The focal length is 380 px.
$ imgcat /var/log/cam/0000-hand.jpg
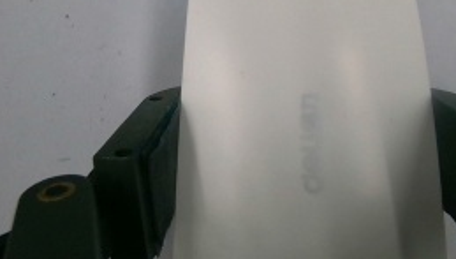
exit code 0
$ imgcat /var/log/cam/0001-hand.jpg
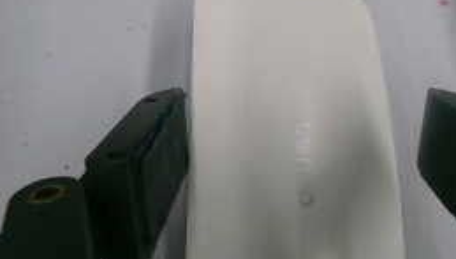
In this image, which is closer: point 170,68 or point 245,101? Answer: point 245,101
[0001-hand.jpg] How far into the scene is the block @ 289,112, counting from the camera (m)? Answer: 0.116
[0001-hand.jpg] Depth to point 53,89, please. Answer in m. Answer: 0.128
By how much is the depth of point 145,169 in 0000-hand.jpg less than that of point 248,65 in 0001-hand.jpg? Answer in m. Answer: 0.046
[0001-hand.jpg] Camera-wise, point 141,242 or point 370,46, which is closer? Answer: point 141,242
